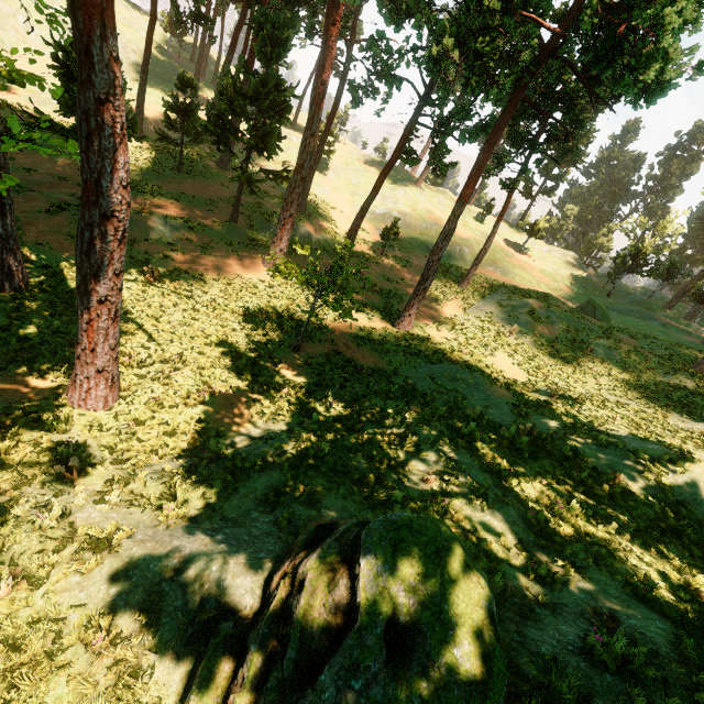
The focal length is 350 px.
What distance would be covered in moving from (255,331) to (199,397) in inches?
196

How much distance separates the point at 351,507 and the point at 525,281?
3868 cm

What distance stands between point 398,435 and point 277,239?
14.7m

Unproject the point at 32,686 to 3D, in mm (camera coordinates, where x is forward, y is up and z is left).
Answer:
(4316, -4107, 3918)

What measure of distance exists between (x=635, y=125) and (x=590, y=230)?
22.9 metres

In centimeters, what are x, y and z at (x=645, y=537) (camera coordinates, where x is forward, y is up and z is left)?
(841, -443, -700)

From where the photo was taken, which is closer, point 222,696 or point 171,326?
point 222,696

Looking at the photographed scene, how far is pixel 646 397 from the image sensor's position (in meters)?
19.2

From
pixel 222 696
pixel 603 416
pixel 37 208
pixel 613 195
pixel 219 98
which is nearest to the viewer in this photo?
pixel 222 696

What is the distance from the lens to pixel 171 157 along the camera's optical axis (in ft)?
89.1

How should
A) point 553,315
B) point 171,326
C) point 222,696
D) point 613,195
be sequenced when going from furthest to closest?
1. point 613,195
2. point 553,315
3. point 171,326
4. point 222,696

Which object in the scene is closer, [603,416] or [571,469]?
[571,469]

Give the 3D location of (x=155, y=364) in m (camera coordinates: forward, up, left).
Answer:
(12.17, -0.44, 6.79)

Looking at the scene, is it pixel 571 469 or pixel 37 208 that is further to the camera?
pixel 37 208

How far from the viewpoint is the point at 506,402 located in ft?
46.5

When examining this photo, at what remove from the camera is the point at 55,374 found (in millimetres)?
10320

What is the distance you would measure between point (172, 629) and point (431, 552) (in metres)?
3.81

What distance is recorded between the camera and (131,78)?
1763 inches

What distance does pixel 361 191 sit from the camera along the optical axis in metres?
43.8

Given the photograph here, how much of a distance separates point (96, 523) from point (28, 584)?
3.78 feet

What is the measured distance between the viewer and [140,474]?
26.3 ft

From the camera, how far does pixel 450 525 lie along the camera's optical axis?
7.98 meters

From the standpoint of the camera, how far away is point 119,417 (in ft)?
32.7
